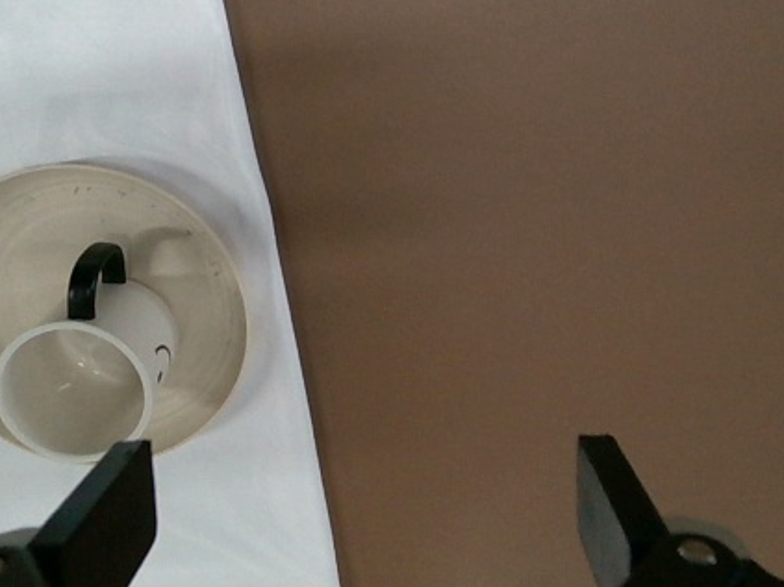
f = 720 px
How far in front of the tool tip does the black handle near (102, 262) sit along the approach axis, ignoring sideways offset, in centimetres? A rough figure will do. The black handle near (102, 262) is 29 cm ahead.
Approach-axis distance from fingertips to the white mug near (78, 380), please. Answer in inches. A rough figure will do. That'd be 14 in.
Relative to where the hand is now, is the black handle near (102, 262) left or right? From what I can see, left.
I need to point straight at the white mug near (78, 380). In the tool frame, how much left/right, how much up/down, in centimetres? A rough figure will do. Shift 23 cm to the left and 12 cm down.
